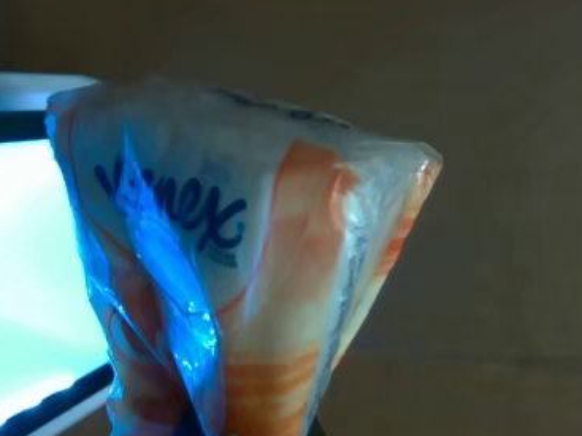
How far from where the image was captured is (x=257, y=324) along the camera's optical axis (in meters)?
0.062

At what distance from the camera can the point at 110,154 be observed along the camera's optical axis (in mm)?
70

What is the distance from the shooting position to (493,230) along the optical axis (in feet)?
0.576

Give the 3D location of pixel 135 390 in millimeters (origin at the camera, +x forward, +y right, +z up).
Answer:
(88, -27, -30)

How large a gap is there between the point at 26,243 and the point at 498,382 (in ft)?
0.526

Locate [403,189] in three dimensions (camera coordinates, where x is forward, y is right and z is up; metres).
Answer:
(0.068, 0.014, 0.004)

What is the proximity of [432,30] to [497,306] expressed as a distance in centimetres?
9.5

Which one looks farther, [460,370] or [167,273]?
[460,370]

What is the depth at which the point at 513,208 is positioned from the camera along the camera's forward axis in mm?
173

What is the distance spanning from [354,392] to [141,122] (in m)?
0.156

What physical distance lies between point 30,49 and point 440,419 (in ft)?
0.680

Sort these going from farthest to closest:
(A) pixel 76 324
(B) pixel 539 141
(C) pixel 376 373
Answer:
(C) pixel 376 373
(B) pixel 539 141
(A) pixel 76 324

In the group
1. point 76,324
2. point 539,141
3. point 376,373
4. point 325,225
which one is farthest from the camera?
point 376,373

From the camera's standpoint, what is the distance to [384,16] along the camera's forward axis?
17.1 centimetres

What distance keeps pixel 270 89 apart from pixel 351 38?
3.1 cm

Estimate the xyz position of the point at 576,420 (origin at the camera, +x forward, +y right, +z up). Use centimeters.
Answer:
(18.1, 10.0, -7.1)

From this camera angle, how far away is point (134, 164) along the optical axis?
0.220ft

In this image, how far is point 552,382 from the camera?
7.10 inches

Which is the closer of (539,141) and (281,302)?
(281,302)

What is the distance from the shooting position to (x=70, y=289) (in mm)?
119

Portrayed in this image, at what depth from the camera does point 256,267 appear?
0.060 meters

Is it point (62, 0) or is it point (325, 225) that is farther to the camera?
point (62, 0)

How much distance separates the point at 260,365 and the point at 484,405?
0.152 m
